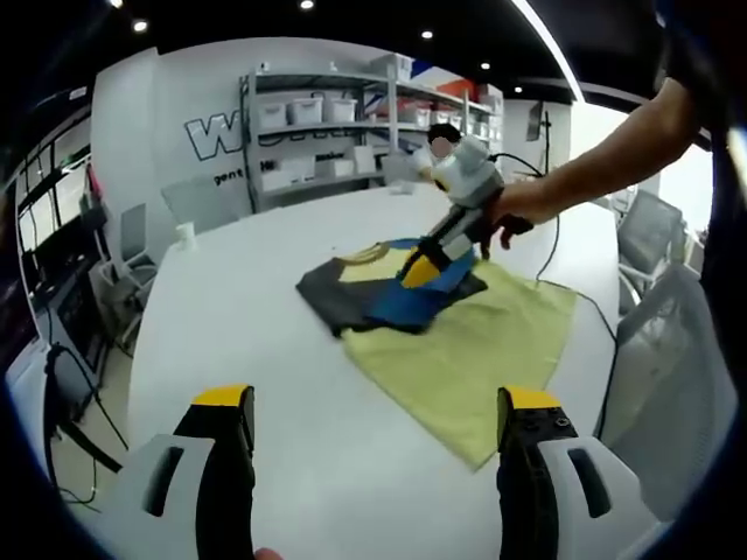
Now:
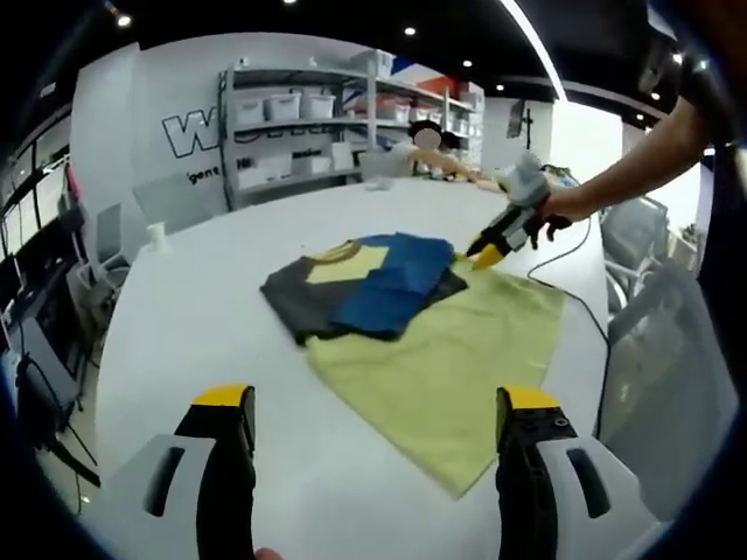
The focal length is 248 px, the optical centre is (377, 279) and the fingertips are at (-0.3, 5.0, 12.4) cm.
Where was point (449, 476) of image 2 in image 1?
[468, 451]
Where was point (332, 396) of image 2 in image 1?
[366, 381]
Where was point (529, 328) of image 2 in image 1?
[542, 326]
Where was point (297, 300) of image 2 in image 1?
[331, 297]
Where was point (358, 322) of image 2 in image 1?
[389, 317]
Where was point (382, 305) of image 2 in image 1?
[409, 302]
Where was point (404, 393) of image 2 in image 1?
[430, 379]
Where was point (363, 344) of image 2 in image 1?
[394, 337]
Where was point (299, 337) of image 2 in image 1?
[335, 330]
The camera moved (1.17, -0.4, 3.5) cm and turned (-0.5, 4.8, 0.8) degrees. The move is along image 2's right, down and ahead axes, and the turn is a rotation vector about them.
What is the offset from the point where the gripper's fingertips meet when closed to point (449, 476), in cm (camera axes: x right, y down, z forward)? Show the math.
In image 1: (468, 451)
Lens distortion: too large to triangulate
Depth by eye ≈ 14.4 cm
Right of the camera ≈ 5.7 cm
Down from the camera ≈ 15.5 cm
Offset = (right, down, depth) − fingertips = (5.7, 15.5, 14.4) − (-0.3, 5.0, 12.4) = (6.0, 10.5, 2.0) cm
Would closing now pinch that exact spot? no
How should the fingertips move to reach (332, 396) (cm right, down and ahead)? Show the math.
In image 1: (366, 381)
Lens distortion: too large to triangulate
Depth by eye ≈ 21.8 cm
Right of the camera ≈ -4.4 cm
Down from the camera ≈ 11.3 cm
Offset = (right, down, depth) − fingertips = (-4.4, 11.3, 21.8) − (-0.3, 5.0, 12.4) = (-4.1, 6.3, 9.4) cm
Would closing now pinch that exact spot? no
